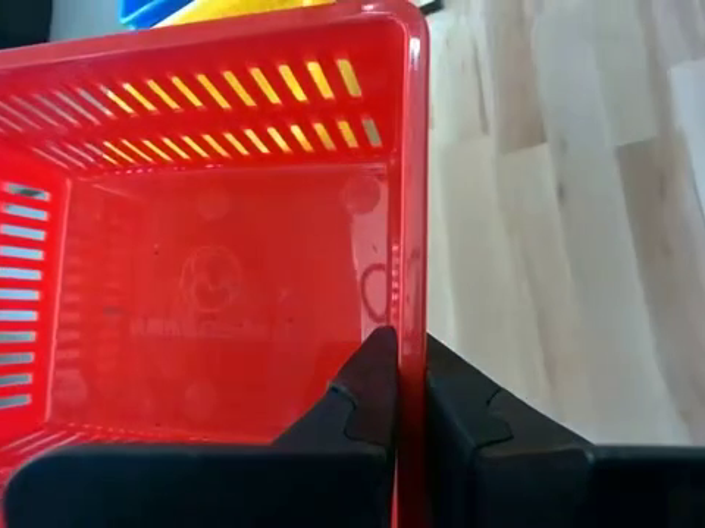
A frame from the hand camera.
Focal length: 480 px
### The red basket @ (409, 295) and the spot at (221, 172): which is further from the camera?
spot at (221, 172)

### From the camera, how far is the spot at (550, 251), in millimeters?
357

### Find the depth of the spot at (80, 106). Measure in millimeters.
160

### Compute the depth of the spot at (357, 170) in camera coordinates. Measure in millimeters.
183

### From where the camera sits, does the spot at (328, 225) lie nearer than the spot at (97, 236)? Return a boolean.
True

### Is the spot at (228, 210) less than 92 mm out from the lens? Return a boolean.
False

